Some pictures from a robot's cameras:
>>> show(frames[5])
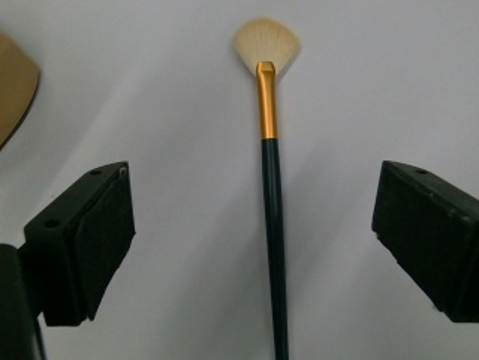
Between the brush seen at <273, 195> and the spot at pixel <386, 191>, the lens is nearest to the spot at pixel <386, 191>.
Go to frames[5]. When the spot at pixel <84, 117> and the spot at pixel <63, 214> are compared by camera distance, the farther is the spot at pixel <84, 117>.
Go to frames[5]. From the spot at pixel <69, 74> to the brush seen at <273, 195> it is 11.3 cm.
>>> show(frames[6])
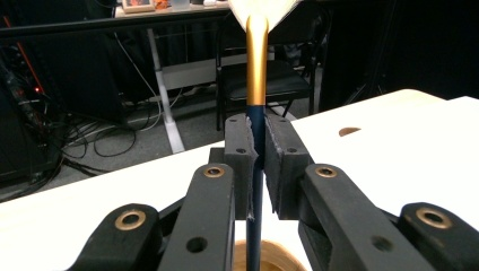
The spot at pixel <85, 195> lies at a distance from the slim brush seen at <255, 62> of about 29.3 cm.
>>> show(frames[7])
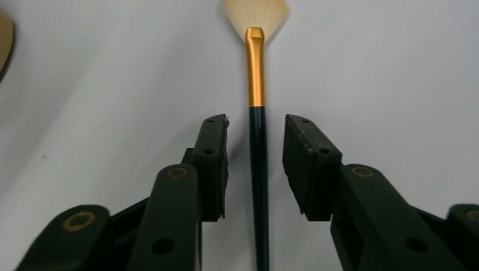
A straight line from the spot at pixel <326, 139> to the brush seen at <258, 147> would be 3.7 cm long.
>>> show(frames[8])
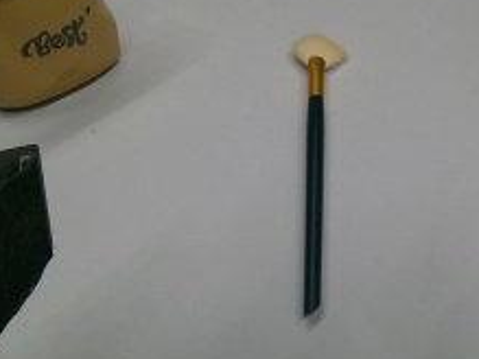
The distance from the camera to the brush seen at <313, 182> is 18.4 cm.
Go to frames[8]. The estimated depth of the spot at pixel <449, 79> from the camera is 22.9 cm.
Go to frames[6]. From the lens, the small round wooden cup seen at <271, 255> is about 13.9 cm away.
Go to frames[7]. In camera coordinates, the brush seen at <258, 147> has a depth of 11.1 cm.
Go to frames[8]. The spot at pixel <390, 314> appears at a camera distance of 14.6 cm.
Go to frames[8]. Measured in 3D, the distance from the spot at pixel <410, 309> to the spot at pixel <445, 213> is 4.3 cm.
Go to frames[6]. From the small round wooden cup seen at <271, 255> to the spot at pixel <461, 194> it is 24.7 cm.
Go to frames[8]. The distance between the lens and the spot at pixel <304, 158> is 19.7 cm.
